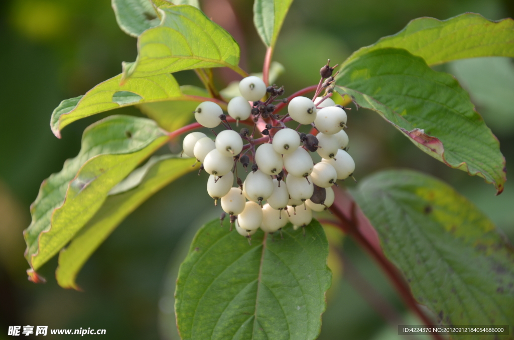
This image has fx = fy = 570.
How far is the red stem at (294, 96) located from the red branch at (266, 65), in centimeters? Format: JSON Answer: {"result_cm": 2.1}
Of pixel (124, 144) and the red stem at (294, 96), which sits deeper in the scene? Format: JSON Answer: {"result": "pixel (124, 144)"}
Camera distance of the red branch at (266, 65), in centimeters? Format: JSON Answer: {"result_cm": 15.8}
Find the distance between the green leaf at (425, 110) and the camera. (in centimeters) Format: JSON Answer: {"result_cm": 13.6}
Distance from camera: which is greater, pixel (57, 121) or pixel (382, 191)? Format: JSON Answer: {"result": "pixel (382, 191)"}
Estimate how far the shiny white fruit at (330, 120) lies from the green leaf at (425, 110) in the physical scene. (in centimeters) Format: JSON Answer: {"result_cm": 2.7}
what depth is the shiny white fruit at (330, 120) at
(in centimeters) Format: JSON Answer: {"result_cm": 12.5}
